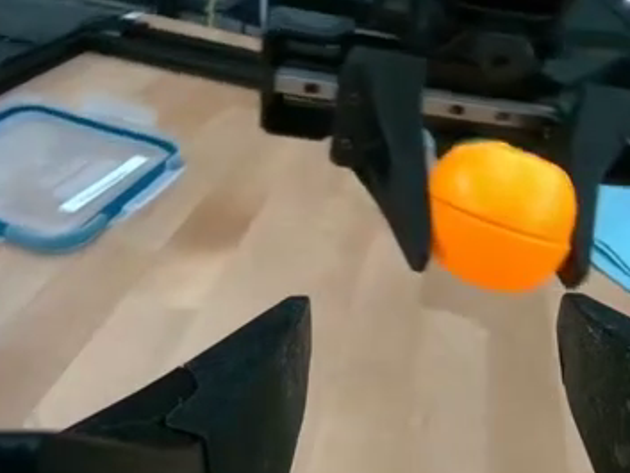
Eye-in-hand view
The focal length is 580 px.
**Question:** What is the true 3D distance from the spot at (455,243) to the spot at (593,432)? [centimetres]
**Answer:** About 11.4 cm

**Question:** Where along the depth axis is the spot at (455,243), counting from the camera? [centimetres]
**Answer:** About 19.1 cm

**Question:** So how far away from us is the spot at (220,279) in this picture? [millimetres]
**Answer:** About 403 mm

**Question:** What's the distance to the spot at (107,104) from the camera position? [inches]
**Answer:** About 23.0 in

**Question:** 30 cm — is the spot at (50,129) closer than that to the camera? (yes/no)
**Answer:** No

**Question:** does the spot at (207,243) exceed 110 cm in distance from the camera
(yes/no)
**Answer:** No

